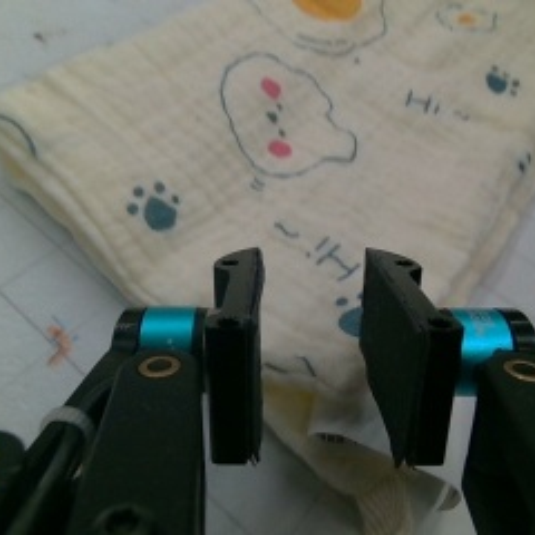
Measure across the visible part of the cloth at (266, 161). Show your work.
Real span ≈ 15.0 cm
Opposite edges: (57, 67), (488, 261)
Span in the image = sqrt((488 - 57)^2 + (261 - 67)^2) = 473 px
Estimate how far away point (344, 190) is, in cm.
16.0
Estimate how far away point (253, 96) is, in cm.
17.0
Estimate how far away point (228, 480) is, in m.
0.11
